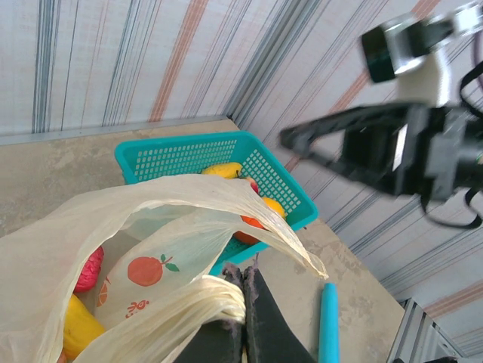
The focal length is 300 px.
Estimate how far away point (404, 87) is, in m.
0.232
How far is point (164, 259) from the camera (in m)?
0.349
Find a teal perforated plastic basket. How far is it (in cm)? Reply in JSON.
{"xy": [146, 159], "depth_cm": 52.7}
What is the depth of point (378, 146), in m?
0.201
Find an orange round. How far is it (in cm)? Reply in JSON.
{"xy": [145, 270], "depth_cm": 35.5}
